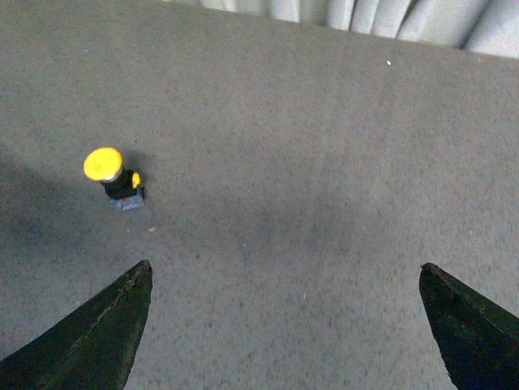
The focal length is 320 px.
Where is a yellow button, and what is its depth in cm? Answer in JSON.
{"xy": [103, 162], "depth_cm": 30.5}
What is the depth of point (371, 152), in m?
0.382
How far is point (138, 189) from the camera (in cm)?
34.3
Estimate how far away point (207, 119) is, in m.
0.421
